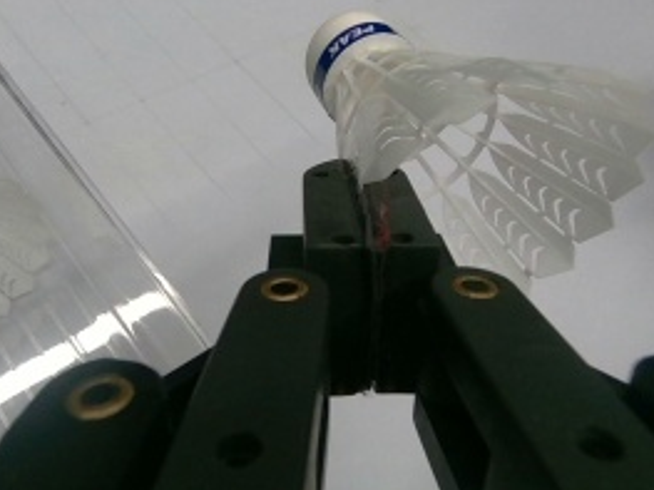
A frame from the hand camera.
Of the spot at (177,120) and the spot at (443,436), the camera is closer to the spot at (443,436).
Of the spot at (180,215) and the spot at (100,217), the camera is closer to the spot at (100,217).
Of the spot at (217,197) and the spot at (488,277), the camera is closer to the spot at (488,277).
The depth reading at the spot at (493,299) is 8 centimetres.
